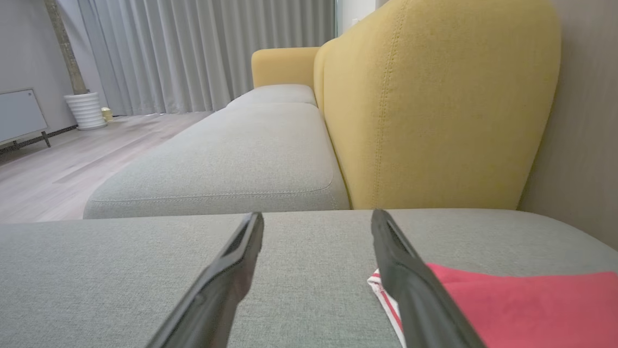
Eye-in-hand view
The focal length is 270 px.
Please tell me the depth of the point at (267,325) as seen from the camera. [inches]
Approx. 7.6 in
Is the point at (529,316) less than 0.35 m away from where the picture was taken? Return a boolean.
True
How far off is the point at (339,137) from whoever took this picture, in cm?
Approx. 78.7 cm
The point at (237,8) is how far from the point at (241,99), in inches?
Approx. 83.0 in
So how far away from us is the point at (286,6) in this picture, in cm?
Approx. 330.0 cm
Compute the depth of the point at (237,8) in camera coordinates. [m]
Approx. 3.288 m
